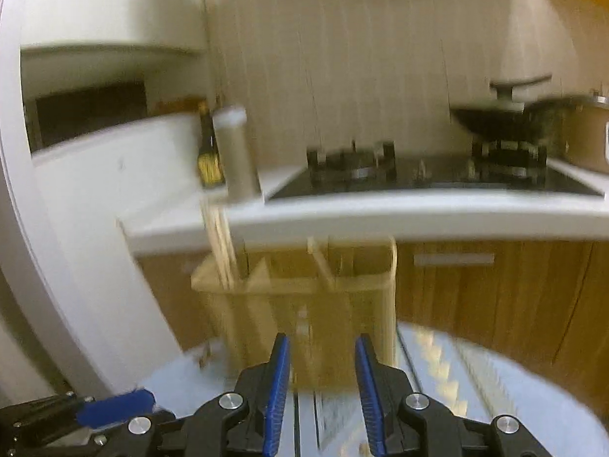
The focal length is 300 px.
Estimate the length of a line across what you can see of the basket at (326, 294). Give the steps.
True size ≈ 14.8 cm
Edges: (294, 247), (294, 385)
Apparent size = 385 - 247 = 138 px
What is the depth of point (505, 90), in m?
0.557
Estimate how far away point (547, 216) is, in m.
0.393
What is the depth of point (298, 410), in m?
0.299
